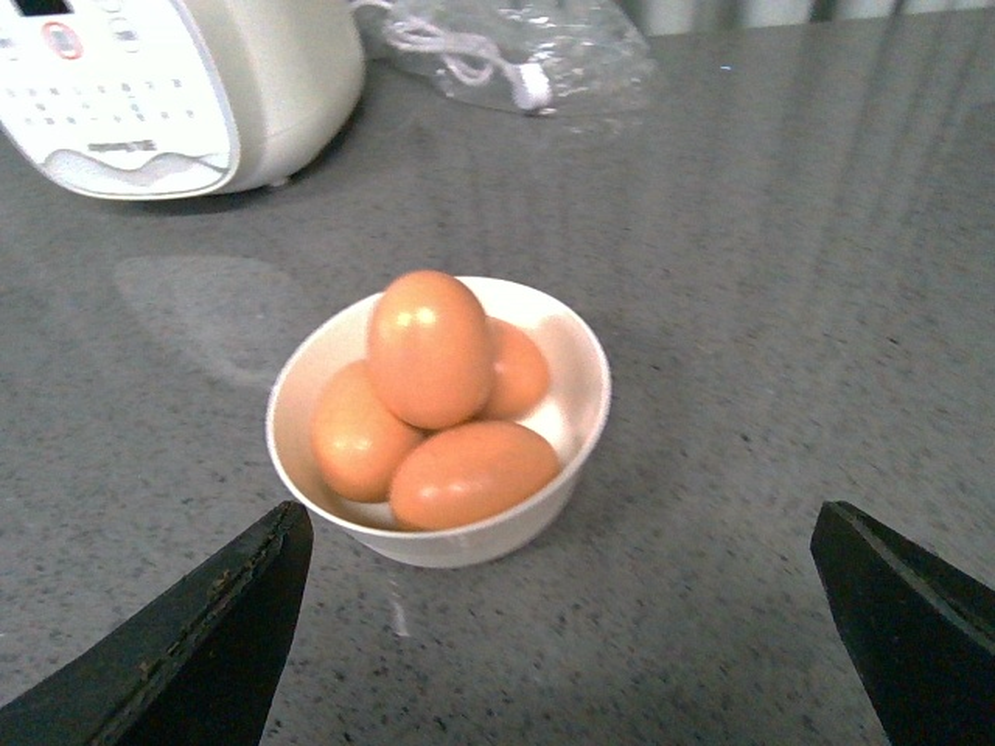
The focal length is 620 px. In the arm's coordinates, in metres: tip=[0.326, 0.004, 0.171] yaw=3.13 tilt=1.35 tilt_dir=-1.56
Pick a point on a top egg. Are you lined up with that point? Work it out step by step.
Top egg: pixel (429, 348)
Going straight down, the gripper lands at: (572, 745)
Error right in the picture ~ -0.033 m
Error up in the picture ~ 0.086 m
Picture right, in the arm's axes = (cos(yaw), sin(yaw)) = (cos(3.13), sin(3.13)) = (-1.000, 0.012)
Picture up, in the arm's axes = (-sin(yaw), cos(yaw)) = (-0.012, -1.000)
Move = error right * picture right + error up * picture up = -0.033 * (-1.000, 0.012) + 0.086 * (-0.012, -1.000) = (0.032, -0.086) m
Goal = tip + move = (0.326, 0.004) + (0.032, -0.086) = (0.358, -0.082) m
Length of the move = sqrt(0.032**2 + (-0.086)**2) = 0.092 m
Lined up (within 0.02 m)? 0.092 >= 0.02, so no
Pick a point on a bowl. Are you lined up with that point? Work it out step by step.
Bowl: pixel (568, 418)
Going straight down, the gripper lands at: (572, 745)
Error right in the picture ~ 0.008 m
Error up in the picture ~ 0.105 m
Picture right, in the arm's axes = (cos(yaw), sin(yaw)) = (cos(3.13), sin(3.13)) = (-1.000, 0.012)
Picture up, in the arm's axes = (-sin(yaw), cos(yaw)) = (-0.012, -1.000)
Move = error right * picture right + error up * picture up = 0.008 * (-1.000, 0.012) + 0.105 * (-0.012, -1.000) = (-0.009, -0.105) m
Goal = tip + move = (0.326, 0.004) + (-0.009, -0.105) = (0.317, -0.101) m
Length of the move = sqrt((-0.009)**2 + (-0.105)**2) = 0.105 m
Lined up (within 0.02 m)? 0.105 >= 0.02, so no
